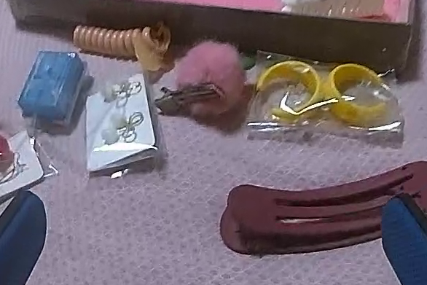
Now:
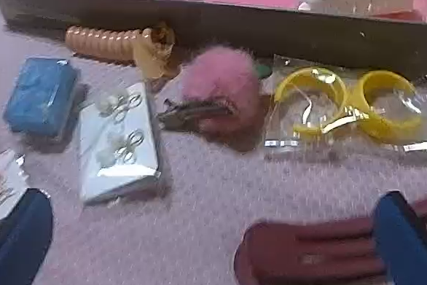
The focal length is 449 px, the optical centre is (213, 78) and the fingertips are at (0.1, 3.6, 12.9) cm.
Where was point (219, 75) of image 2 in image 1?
[209, 65]
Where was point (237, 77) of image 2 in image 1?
[225, 66]
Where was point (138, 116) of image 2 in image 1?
[138, 101]
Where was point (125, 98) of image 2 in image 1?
[127, 86]
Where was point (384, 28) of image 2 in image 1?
[354, 27]
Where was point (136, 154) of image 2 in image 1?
[136, 132]
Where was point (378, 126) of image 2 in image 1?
[347, 110]
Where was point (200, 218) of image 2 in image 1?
[191, 186]
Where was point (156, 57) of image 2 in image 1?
[154, 52]
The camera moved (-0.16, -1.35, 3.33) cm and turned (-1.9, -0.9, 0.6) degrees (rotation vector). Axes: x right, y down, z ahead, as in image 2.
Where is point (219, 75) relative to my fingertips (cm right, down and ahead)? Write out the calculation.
Match in image 1: (209, 65)
Lens distortion: small
With the camera's turn undone = (209, 65) rotated by (1.9, 0.9, -0.6) degrees = (216, 50)
Disparity in y = 50 − 75 = -25 px
Pixels from centre = 50 − 78 = -28 px
Depth = (focal length × move down − pixels from centre × move ahead) ÷ disparity = (449 × (-1.35) − (-28) × 3.33) ÷ (-25) = (-606.15 − (-93.24)) ÷ (-25) = -512.91 ÷ (-25) = 20.5 cm
Right of the camera = (x − centre x) × depth ÷ focal length = (219 − 213) × 20.5 ÷ 449 = 0.3 cm
Down from the camera = (y − centre y) × depth ÷ focal length = (75 − 78) × 20.5 ÷ 449 = -0.1 cm
From the fingertips = (right, down, depth) − fingertips = (0.3, -0.1, 20.5) − (0.1, 3.6, 12.9) = (0.2, -3.7, 7.6) cm
If I closed now, would that point be between the fingertips? no
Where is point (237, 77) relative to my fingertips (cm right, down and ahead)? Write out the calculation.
Match in image 1: (225, 66)
Lens distortion: small
With the camera's turn undone = (225, 66) rotated by (1.9, 0.9, -0.6) degrees = (232, 51)
Disparity in y = 51 − 77 = -26 px
Pixels from centre = 51 − 78 = -27 px
Depth = (focal length × move down − pixels from centre × move ahead) ÷ disparity = (449 × (-1.35) − (-27) × 3.33) ÷ (-26) = (-606.15 − (-89.91)) ÷ (-26) = -516.24 ÷ (-26) = 19.9 cm
Right of the camera = (x − centre x) × depth ÷ focal length = (237 − 213) × 19.9 ÷ 449 = 1.1 cm
Down from the camera = (y − centre y) × depth ÷ focal length = (77 − 78) × 19.9 ÷ 449 = 0.0 cm
From the fingertips = (right, down, depth) − fingertips = (1.1, 0.0, 19.9) − (0.1, 3.6, 12.9) = (1.0, -3.6, 7.0) cm
If I closed now, would that point be between the fingertips? no
